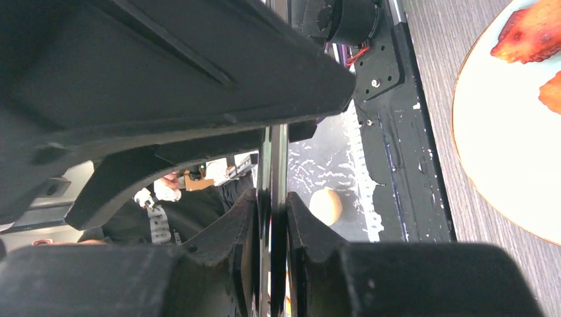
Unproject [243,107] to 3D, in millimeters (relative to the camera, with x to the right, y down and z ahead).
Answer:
(-9, -14, 76)

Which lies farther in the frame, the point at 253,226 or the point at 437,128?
the point at 437,128

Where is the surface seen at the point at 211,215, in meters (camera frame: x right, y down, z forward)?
(-0.256, 0.209, 1.115)

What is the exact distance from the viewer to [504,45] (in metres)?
0.22

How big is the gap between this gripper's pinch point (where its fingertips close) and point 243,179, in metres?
0.84

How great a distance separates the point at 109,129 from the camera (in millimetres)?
67

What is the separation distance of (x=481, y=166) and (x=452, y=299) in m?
0.27

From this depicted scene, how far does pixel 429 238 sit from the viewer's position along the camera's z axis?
32.4cm

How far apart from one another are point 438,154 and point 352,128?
0.14 m

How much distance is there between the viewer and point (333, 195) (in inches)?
17.67

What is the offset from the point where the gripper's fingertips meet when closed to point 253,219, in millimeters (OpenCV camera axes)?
(-6, 4, -42)

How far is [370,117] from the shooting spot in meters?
0.39

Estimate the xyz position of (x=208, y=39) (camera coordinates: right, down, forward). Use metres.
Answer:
(-0.018, -0.032, 0.074)

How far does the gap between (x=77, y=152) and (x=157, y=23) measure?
37 millimetres

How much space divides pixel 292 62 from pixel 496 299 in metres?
0.07

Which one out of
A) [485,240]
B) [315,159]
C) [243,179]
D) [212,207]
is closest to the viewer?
[485,240]

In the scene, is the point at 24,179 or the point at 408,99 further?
the point at 408,99

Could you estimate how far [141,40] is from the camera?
0.07m

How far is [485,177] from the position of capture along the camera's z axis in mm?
246

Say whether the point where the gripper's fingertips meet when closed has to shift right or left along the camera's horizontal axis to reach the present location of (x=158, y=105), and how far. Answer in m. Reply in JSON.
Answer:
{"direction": "left", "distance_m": 0.027}

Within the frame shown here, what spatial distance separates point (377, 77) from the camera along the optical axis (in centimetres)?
36.5

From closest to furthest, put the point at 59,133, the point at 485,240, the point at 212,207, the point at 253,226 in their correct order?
1. the point at 59,133
2. the point at 253,226
3. the point at 485,240
4. the point at 212,207

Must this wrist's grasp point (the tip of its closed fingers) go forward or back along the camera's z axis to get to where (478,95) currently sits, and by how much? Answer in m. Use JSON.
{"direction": "forward", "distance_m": 0.101}

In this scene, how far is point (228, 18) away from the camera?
7.5cm

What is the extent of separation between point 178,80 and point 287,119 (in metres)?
0.03

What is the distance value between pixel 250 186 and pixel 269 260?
2.692 feet

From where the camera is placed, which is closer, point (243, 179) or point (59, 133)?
point (59, 133)
